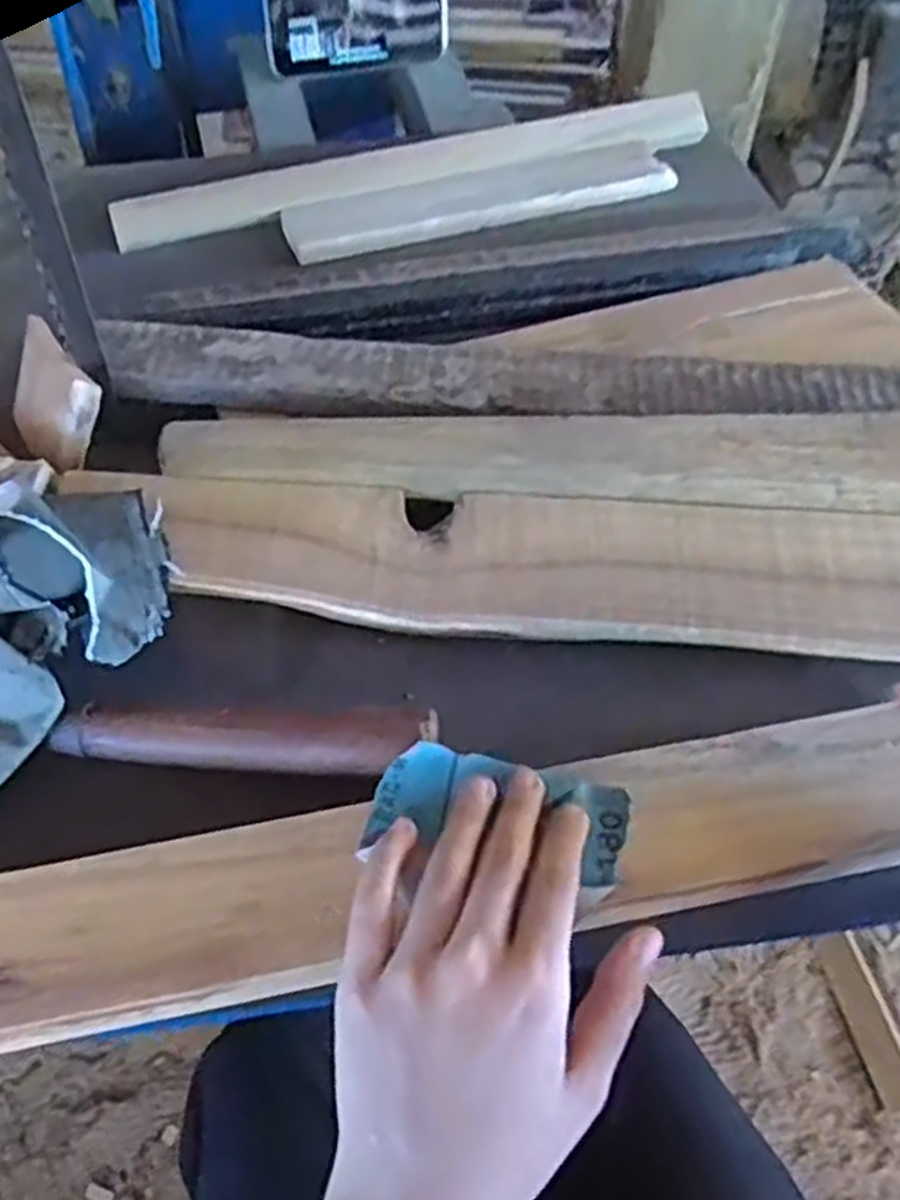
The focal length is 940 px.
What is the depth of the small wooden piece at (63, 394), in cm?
50.1
